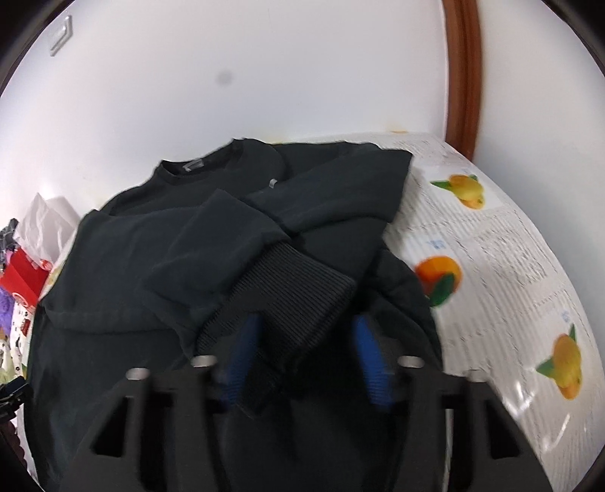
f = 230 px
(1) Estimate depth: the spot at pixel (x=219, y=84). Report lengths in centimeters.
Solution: It's 30.8 centimeters away.
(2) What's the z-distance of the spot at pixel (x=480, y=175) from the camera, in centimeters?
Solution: Its depth is about 26.1 centimeters.
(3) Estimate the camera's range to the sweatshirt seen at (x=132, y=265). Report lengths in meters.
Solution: I'd say 0.232 meters.
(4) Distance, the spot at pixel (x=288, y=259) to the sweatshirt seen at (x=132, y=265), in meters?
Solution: About 0.223 meters, straight-line.
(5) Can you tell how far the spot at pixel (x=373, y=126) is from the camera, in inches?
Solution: About 15.6 inches from the camera.
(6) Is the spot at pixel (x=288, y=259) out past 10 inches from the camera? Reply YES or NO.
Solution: NO
